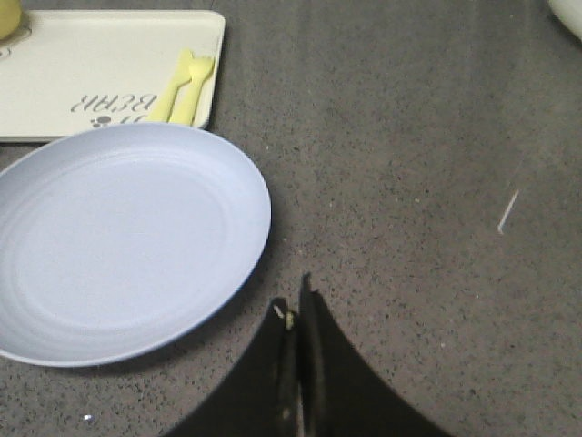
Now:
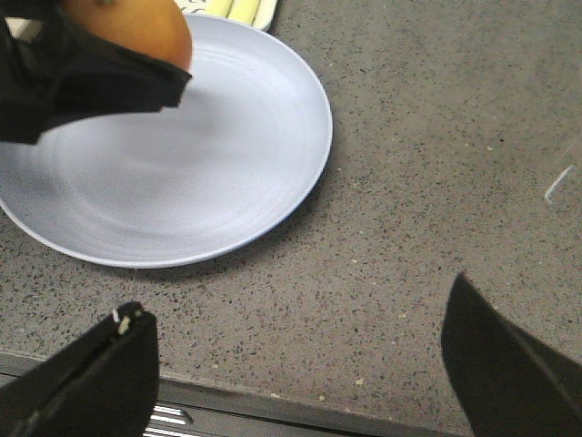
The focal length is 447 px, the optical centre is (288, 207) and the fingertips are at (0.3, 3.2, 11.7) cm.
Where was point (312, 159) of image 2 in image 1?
[256, 235]
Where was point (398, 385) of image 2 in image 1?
out of view
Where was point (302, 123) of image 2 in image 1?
[244, 203]
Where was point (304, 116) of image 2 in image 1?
[245, 197]
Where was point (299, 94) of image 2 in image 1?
[239, 178]
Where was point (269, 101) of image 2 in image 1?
[213, 188]
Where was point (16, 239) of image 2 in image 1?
out of view
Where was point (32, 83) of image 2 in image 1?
out of view
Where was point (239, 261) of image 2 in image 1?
[198, 341]
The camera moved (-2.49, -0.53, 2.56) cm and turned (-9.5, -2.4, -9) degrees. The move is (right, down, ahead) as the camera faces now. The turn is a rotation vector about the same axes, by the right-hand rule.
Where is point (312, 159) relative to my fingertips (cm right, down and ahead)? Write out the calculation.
In image 1: (256, 235)
Lens distortion: small
With the camera's turn undone = (256, 235) rotated by (9.5, 2.4, 9) degrees = (276, 157)
Parallax in x = 276 - 312 = -36 px
Pixels from centre = 276 - 288 = -12 px
Depth = (focal length * move right - pixels from centre * move ahead) / parallax = (447 * (-2.49) - (-12) * 2.56) / (-36) = (-1113.03 - (-30.72)) / (-36) = -1082.31 / (-36) = 30.1 cm
Right of the camera = (x - centre x) * depth / focal length = (312 - 288) * 30.1 / 447 = 1.6 cm
Down from the camera = (y - centre y) * depth / focal length = (159 - 207) * 30.1 / 447 = -3.2 cm
From the fingertips = (right, down, depth) - fingertips = (1.6, -3.2, 30.1) - (0.3, 3.2, 11.7) = (1.3, -6.4, 18.4) cm
Between the fingers? no
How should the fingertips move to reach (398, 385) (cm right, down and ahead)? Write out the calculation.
In image 1: out of view, so can't triangulate
Depth by eye ≈ 24.8 cm
Right of the camera = (x - centre x) * depth / focal length = (398 - 288) * 24.8 / 447 = 6.1 cm
Down from the camera = (y - centre y) * depth / focal length = (385 - 207) * 24.8 / 447 = 9.9 cm
From the fingertips = (right, down, depth) - fingertips = (6.1, 9.9, 24.8) - (0.3, 3.2, 11.7) = (5.8, 6.7, 13.1) cm
Between the fingers? no
